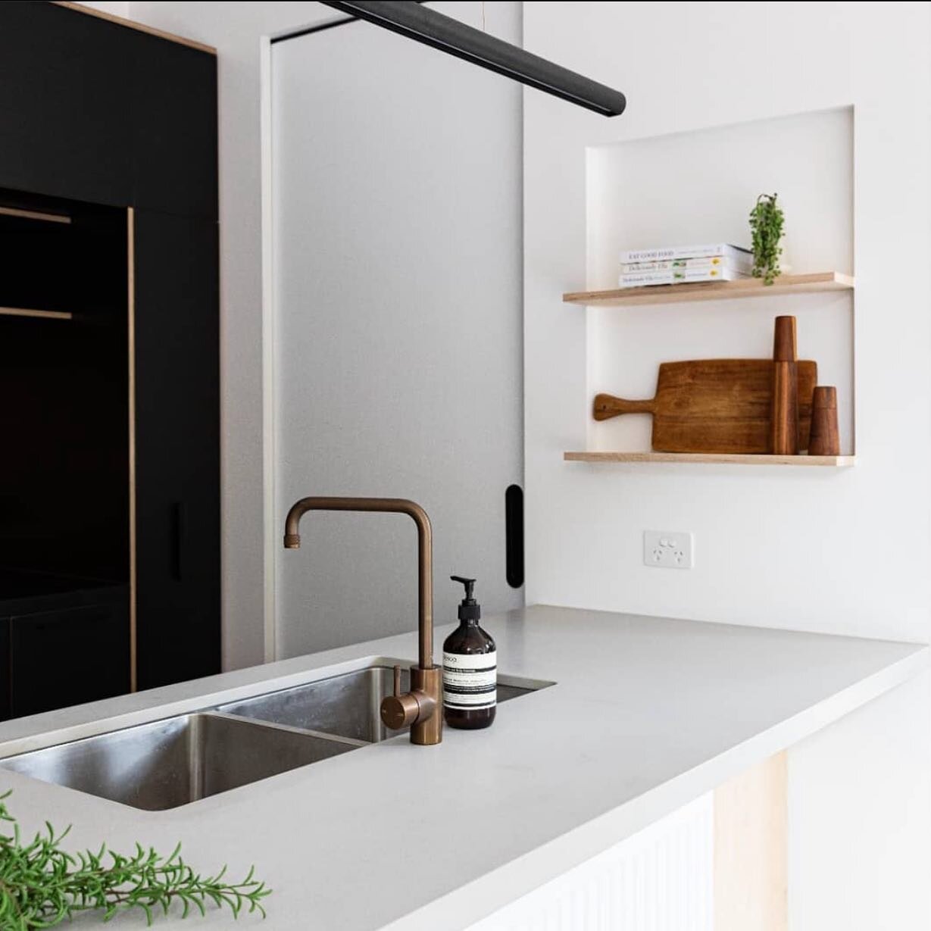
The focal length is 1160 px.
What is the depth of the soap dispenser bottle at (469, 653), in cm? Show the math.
Edges: (469, 578), (469, 730)
Physical size ~ 22.1 cm
Size in the image = 730 - 578 = 152 px
Distance = focal length * physical size / size in the image = 1160 * 22.1 / 152 = 168.7 cm
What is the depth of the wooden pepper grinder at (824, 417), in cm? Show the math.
Edges: (826, 386), (823, 456)
Physical size ~ 14.3 cm
Size in the image = sqrt((826 - 823)**2 + (456 - 386)**2) = 70 px
Distance = focal length * physical size / size in the image = 1160 * 14.3 / 70 = 237.0 cm
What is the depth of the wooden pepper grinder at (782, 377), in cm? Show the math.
Edges: (784, 315), (784, 455)
Physical size ~ 29.0 cm
Size in the image = 455 - 315 = 140 px
Distance = focal length * physical size / size in the image = 1160 * 29.0 / 140 = 240.3 cm
